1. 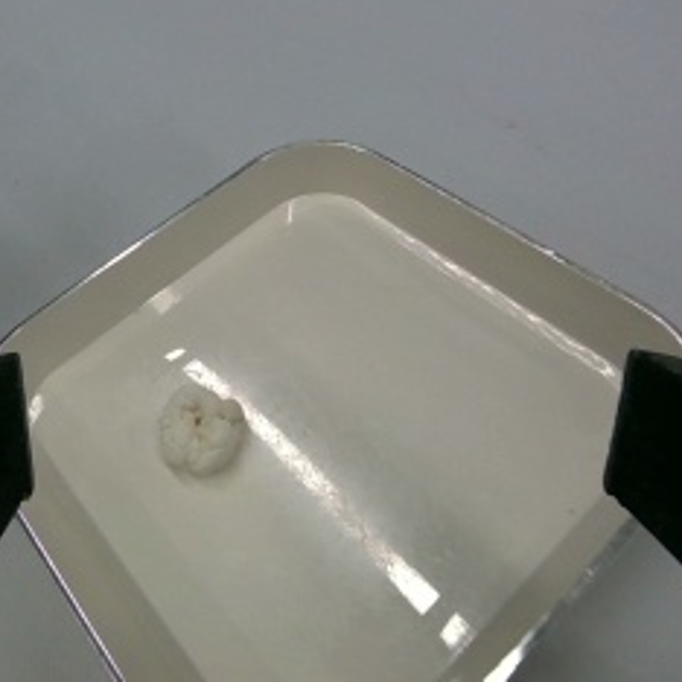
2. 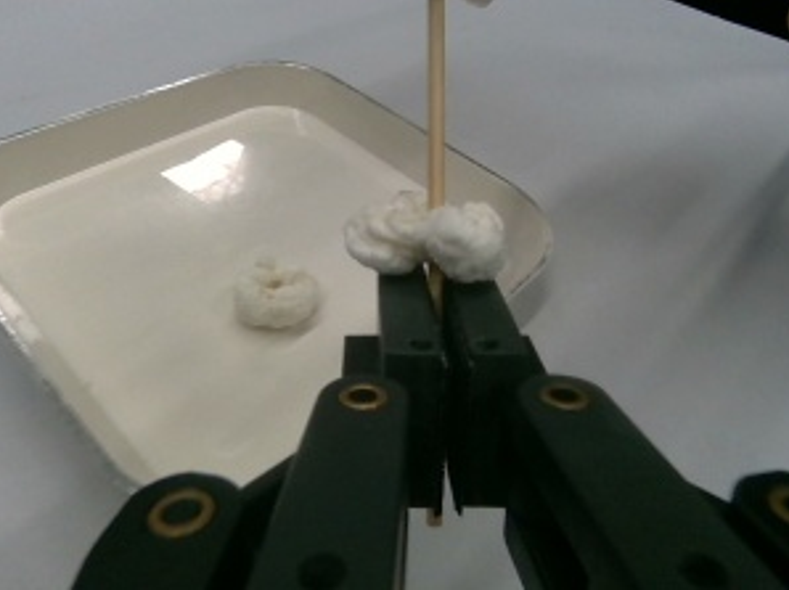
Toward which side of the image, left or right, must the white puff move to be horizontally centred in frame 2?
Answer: right
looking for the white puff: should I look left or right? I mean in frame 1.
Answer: left
